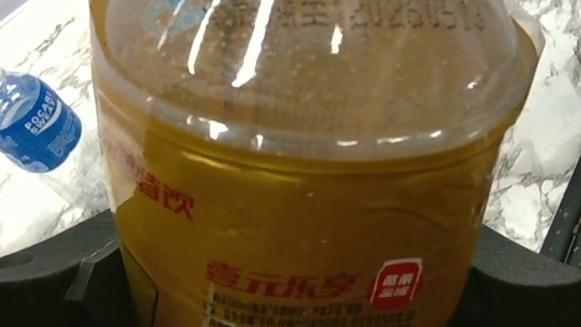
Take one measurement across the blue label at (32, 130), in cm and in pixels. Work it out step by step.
True size ≈ 6.0 cm
Opposite edges: (8, 155), (62, 101)
Apparent size = sqrt((62 - 8)^2 + (155 - 101)^2) = 76 px
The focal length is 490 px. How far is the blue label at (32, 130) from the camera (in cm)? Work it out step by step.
Depth = focal length * true size / apparent size = 490 * 6.0 / 76 = 38.7 cm
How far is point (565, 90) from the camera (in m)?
0.550
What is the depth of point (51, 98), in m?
0.398
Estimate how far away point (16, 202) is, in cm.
51.7
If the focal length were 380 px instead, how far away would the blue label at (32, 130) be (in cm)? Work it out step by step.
Depth = focal length * true size / apparent size = 380 * 6.0 / 76 = 30.0 cm
